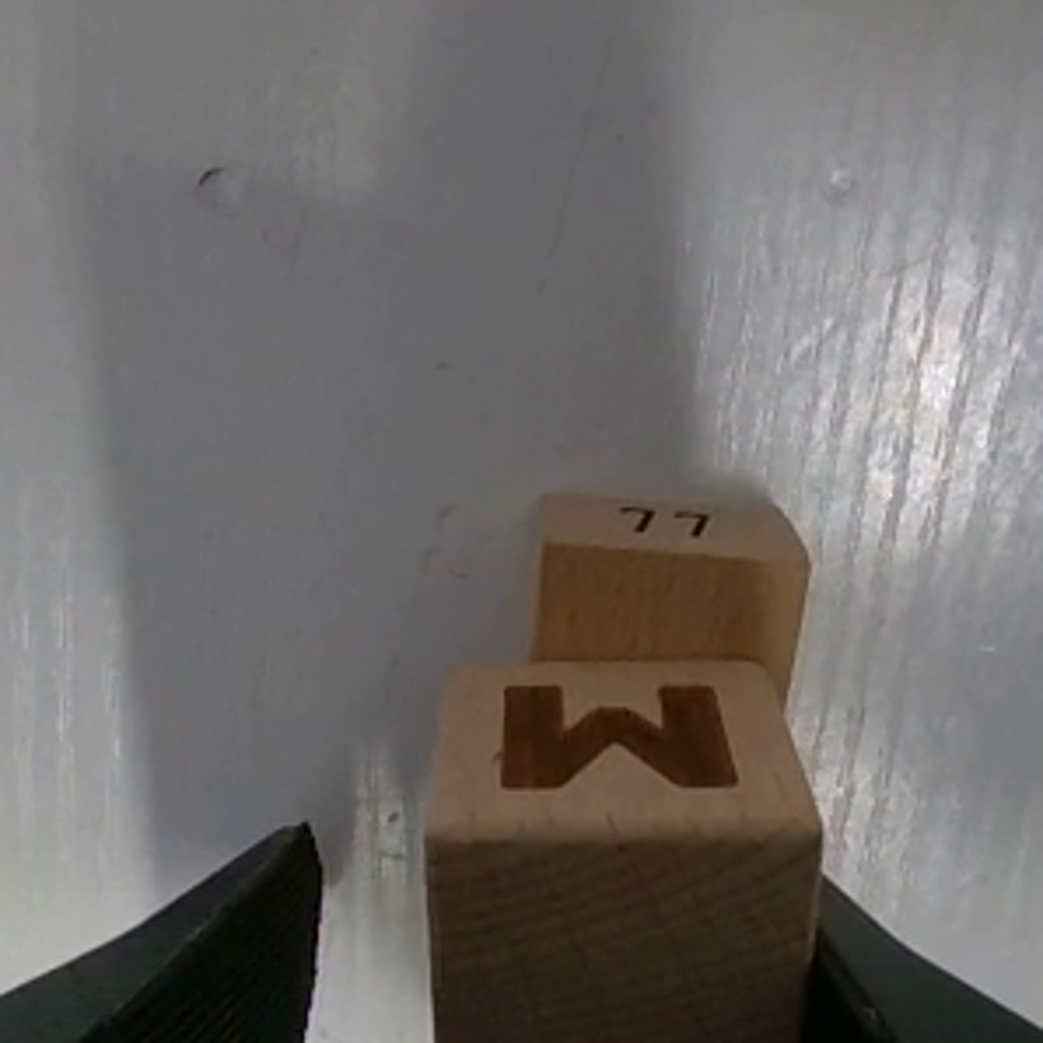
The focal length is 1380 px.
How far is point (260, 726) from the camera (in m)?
0.14
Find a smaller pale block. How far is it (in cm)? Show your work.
Location: (663, 586)
Endpoints: (535, 563), (802, 604)
Size in pixels = √((802 − 535)² + (604 − 563)²) = 270 px
Actual size ≈ 2.4 cm
Distance = focal length × actual size ÷ size in pixels = 1380 × 2.4 ÷ 270 = 12.3 cm
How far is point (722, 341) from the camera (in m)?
0.13
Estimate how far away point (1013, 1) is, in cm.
11.6
